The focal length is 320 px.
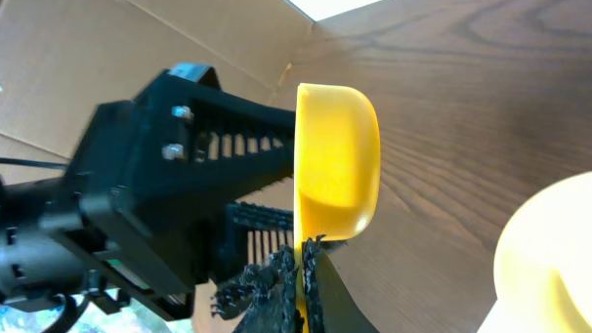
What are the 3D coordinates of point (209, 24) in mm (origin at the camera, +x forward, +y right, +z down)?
(773, -214, -350)

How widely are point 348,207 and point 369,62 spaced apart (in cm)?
51.5

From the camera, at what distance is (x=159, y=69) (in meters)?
0.759

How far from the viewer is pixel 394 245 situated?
364 mm

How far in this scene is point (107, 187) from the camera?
9.0 cm

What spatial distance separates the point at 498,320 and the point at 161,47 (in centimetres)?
80.1

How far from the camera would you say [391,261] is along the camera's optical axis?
1.179ft

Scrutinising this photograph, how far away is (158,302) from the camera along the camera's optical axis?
14.5cm

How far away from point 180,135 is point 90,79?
762mm

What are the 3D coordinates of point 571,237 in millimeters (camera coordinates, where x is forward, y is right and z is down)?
(200, 173, 45)

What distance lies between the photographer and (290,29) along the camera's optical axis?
0.857 m

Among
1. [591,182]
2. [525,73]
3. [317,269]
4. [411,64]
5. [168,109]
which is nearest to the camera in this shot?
[317,269]

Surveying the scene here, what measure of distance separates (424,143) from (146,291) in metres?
0.349

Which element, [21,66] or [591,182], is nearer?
[591,182]

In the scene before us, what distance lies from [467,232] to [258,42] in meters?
0.710

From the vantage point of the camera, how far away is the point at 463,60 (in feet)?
1.290

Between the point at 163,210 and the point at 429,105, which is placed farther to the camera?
the point at 429,105

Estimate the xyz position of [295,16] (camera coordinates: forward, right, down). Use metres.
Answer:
(0.853, -0.002, -0.408)

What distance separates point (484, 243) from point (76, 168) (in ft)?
1.025

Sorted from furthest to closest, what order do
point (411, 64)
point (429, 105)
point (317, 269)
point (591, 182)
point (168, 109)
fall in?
1. point (411, 64)
2. point (429, 105)
3. point (591, 182)
4. point (168, 109)
5. point (317, 269)

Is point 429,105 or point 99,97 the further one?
point 99,97

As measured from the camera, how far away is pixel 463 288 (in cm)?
28.6

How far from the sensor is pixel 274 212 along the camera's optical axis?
0.197m
